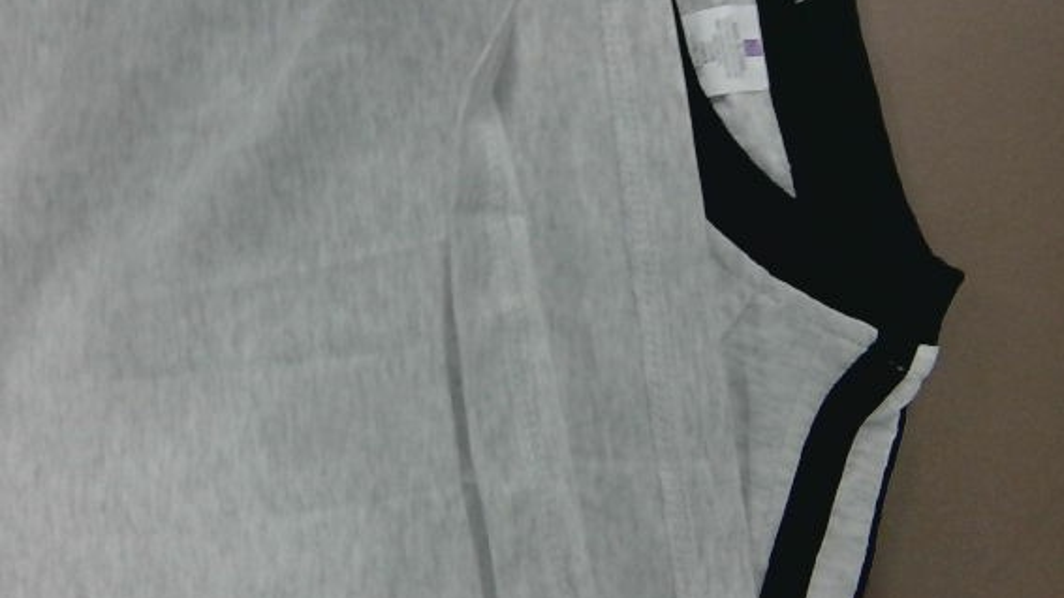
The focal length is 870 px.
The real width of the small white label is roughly 2.1 cm.
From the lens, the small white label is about 25.1 cm away.
